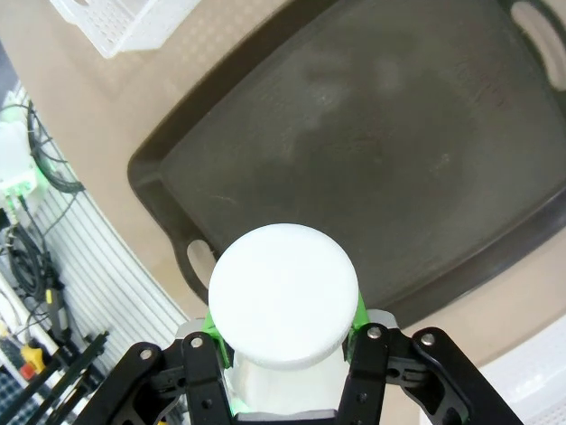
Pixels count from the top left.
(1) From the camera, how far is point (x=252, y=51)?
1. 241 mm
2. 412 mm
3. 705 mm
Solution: 1
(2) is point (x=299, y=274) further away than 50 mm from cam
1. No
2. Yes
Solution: 2
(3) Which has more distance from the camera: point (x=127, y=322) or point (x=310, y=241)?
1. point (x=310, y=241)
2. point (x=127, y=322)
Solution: 2
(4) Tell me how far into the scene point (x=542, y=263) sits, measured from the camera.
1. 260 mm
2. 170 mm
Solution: 1
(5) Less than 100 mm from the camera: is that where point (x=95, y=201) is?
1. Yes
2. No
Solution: 2
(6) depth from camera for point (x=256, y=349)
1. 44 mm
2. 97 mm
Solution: 2
